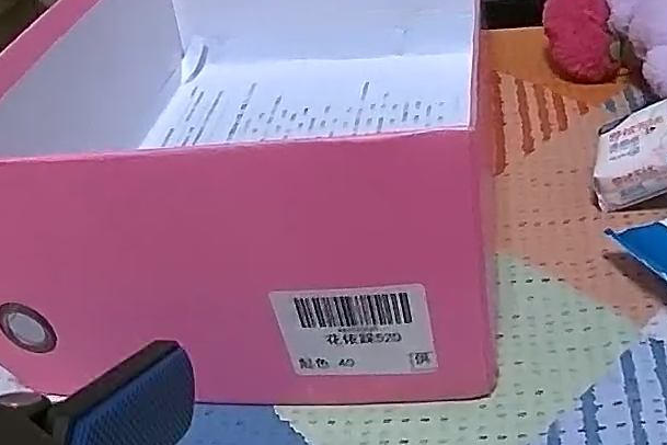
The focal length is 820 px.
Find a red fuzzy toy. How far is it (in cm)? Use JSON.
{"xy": [575, 16], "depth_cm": 47.0}
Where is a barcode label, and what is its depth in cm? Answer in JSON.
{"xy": [358, 329], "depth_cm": 26.3}
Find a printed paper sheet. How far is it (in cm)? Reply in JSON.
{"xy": [307, 113], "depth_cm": 47.3}
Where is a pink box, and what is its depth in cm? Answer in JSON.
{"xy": [241, 184], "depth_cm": 23.3}
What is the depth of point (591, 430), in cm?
26.5
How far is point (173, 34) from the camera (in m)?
0.51
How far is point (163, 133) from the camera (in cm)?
46.9
